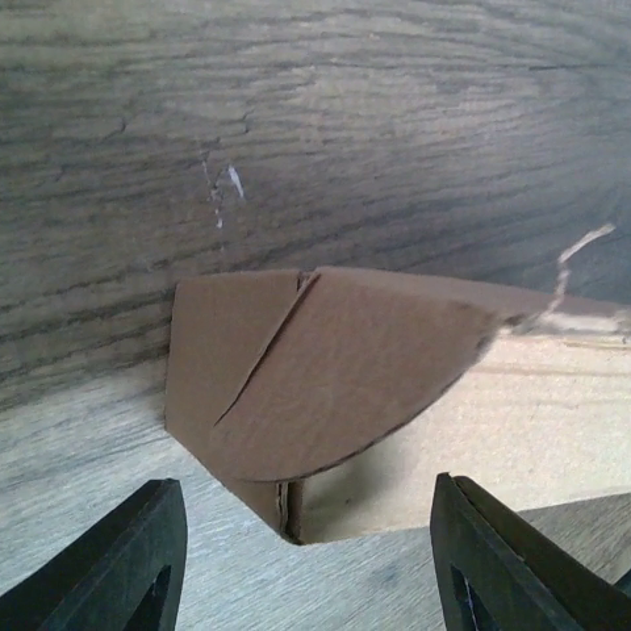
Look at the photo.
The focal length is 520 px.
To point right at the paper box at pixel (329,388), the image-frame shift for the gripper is up.
